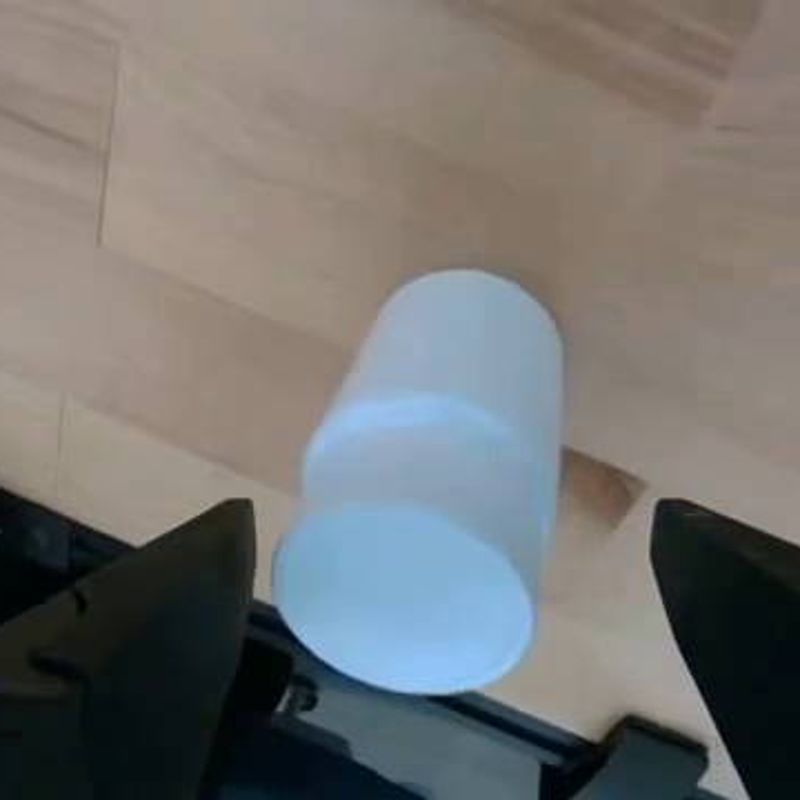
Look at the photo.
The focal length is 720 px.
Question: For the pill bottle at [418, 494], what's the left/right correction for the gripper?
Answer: 6 mm left

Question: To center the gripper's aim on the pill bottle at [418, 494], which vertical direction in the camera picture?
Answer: up

